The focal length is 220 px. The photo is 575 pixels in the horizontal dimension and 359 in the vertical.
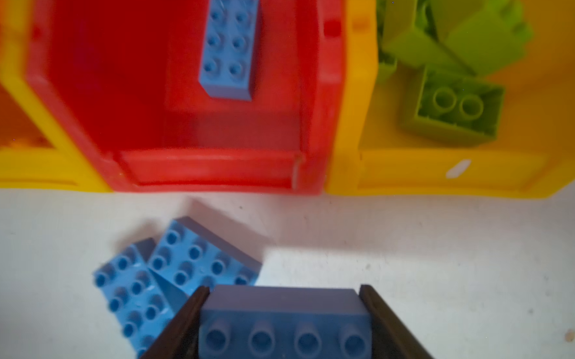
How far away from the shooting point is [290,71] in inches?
6.13

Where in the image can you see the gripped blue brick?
(282, 327)

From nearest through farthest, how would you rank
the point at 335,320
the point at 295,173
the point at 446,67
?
the point at 335,320 → the point at 295,173 → the point at 446,67

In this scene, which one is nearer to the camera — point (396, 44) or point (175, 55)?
point (396, 44)

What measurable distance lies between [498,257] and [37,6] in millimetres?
273

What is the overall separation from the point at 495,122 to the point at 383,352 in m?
0.140

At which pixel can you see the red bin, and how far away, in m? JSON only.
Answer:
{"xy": [210, 168], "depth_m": 0.119}

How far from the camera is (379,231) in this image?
0.153 meters

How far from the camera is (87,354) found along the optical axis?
0.483ft

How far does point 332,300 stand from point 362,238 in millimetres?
81

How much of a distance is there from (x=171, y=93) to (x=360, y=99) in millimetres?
134

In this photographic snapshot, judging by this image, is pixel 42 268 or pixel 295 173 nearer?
pixel 295 173

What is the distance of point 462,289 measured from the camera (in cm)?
15.0

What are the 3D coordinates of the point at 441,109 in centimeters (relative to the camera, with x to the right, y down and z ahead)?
(9.2, -3.9, 13.3)

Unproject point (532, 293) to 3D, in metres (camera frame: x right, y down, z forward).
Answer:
(0.162, 0.070, 0.150)

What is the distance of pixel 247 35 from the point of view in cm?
13.9

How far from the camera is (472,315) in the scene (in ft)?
0.489

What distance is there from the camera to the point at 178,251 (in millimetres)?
132

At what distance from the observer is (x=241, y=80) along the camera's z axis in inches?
5.41
